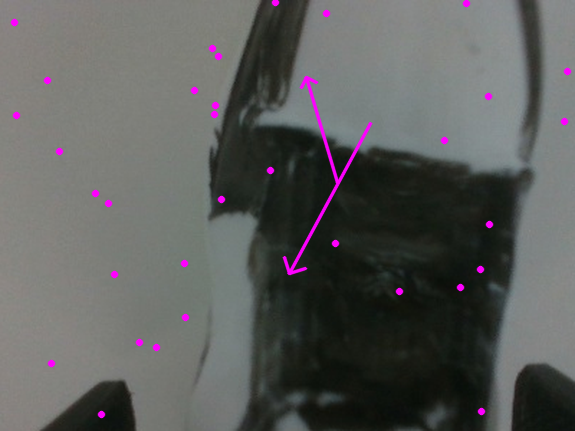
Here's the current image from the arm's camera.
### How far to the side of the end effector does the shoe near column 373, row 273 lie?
0.3 centimeters to the right, more or less.

